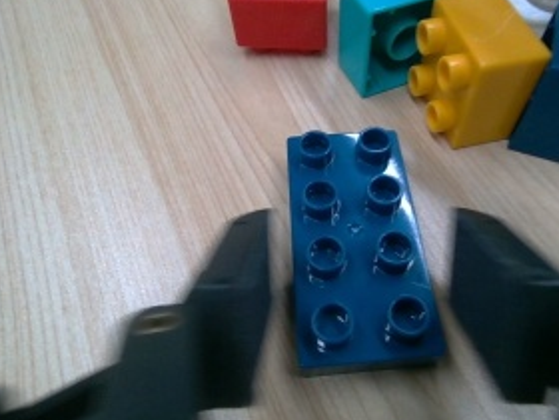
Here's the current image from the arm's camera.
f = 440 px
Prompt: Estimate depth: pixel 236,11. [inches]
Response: 5.6 in

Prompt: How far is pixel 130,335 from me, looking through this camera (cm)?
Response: 6.4 cm

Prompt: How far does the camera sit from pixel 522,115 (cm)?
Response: 11.7 cm

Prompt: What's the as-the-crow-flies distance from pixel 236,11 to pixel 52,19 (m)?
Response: 0.083 m

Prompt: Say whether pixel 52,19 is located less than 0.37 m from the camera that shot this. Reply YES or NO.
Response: YES

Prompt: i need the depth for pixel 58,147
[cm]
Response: 14.2 cm

